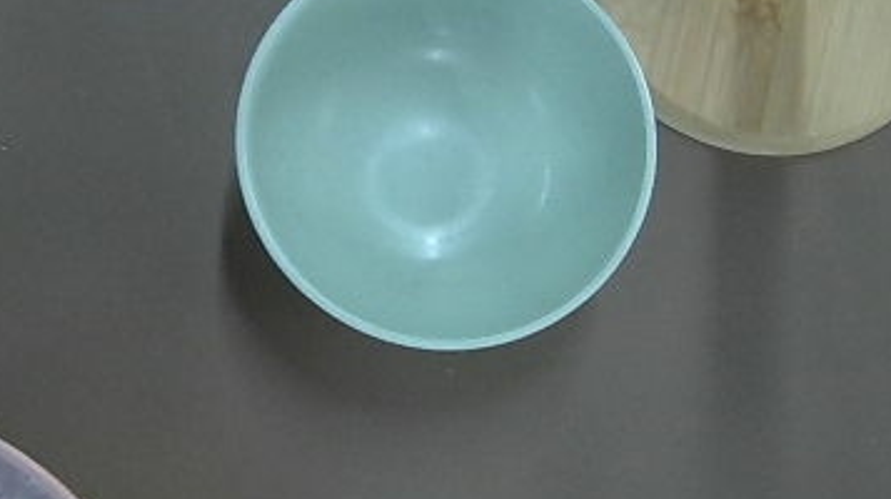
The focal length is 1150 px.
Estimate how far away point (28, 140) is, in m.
0.426
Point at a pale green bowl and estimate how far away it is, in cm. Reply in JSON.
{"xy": [447, 133], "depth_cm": 41.8}
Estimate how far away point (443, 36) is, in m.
0.408
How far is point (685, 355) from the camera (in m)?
0.416
